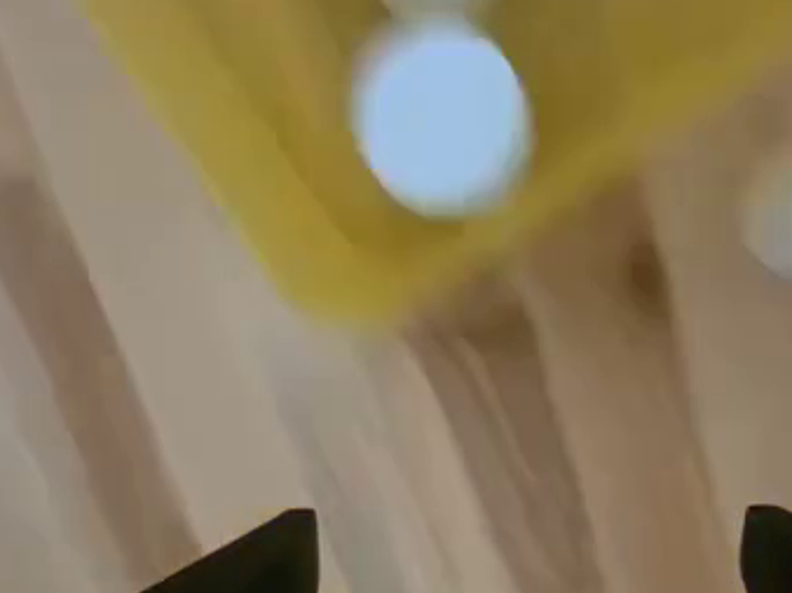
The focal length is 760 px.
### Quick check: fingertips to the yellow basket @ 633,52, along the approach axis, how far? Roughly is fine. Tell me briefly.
Approximately 15 cm.

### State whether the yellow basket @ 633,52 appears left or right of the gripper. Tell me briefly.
From what I can see, right.

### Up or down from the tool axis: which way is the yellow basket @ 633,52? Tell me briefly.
Move up.

